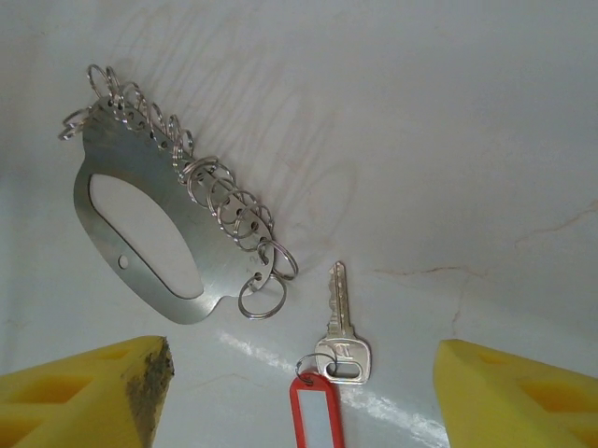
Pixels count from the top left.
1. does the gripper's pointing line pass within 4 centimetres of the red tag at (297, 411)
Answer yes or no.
no
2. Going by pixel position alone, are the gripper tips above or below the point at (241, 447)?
Above.
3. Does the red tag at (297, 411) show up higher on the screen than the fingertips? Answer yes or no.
No.
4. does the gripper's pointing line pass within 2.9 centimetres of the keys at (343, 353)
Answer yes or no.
no
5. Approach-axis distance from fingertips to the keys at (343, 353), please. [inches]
About 2.0 inches.
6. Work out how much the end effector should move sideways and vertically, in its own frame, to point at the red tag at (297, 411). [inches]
0.1 inches left and 3.1 inches down.
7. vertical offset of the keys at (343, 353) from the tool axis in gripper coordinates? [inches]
2.0 inches down.
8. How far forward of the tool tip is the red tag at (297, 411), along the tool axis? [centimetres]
4.2 centimetres forward.
